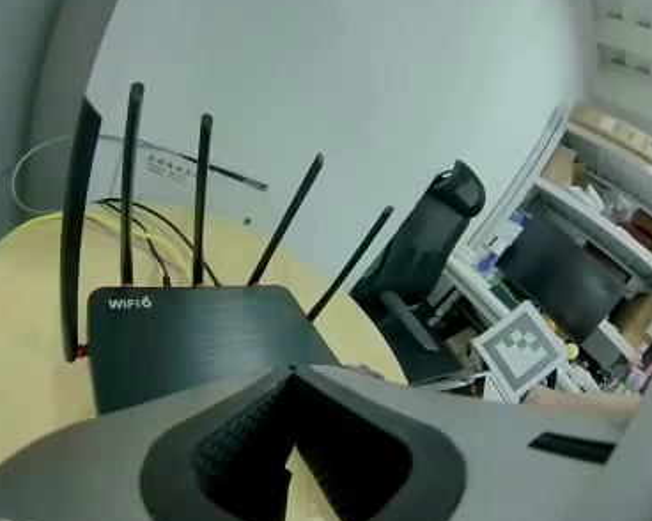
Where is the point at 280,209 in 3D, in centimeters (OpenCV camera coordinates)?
(-10.8, -12.1, 62.1)

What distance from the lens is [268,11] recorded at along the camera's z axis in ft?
1.110

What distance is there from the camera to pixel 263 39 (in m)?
0.369

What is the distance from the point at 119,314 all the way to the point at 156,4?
463 mm

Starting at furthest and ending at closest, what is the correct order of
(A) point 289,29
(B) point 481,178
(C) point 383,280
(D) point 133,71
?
(B) point 481,178
(C) point 383,280
(A) point 289,29
(D) point 133,71

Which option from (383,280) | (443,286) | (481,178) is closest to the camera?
(383,280)

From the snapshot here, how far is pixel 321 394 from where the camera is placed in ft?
0.287

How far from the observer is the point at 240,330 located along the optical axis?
0.267 m

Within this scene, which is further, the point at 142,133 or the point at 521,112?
the point at 521,112

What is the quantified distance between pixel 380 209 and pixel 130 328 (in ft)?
2.350

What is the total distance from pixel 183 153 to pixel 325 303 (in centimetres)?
38.2

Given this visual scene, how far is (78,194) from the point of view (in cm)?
10.9

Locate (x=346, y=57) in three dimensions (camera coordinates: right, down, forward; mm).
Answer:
(51, -412, 455)

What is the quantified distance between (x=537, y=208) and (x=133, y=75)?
8.130 ft

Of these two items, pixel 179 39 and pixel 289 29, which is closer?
pixel 179 39

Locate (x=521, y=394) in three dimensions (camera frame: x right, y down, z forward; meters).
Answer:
(0.165, 0.115, 0.193)

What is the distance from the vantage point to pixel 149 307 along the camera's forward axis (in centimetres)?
21.9

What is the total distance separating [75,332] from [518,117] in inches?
65.07

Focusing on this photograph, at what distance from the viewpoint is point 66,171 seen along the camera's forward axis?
343 mm

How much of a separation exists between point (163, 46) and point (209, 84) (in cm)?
10.3

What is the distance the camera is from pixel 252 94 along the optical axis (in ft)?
1.404

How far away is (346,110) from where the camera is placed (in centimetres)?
53.6

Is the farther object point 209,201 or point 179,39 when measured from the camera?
point 209,201
